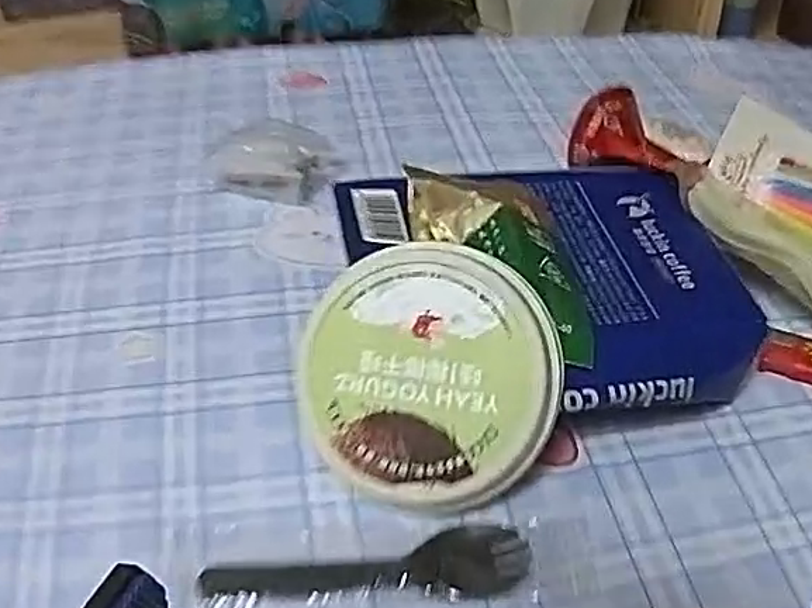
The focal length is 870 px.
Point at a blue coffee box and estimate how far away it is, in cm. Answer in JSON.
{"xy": [605, 292], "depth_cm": 32.2}
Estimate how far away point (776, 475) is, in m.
0.311
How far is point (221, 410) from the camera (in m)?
0.312
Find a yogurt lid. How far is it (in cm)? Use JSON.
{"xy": [429, 372], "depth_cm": 27.1}
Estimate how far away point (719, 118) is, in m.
0.534
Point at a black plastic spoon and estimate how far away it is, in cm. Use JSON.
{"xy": [369, 573], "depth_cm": 26.4}
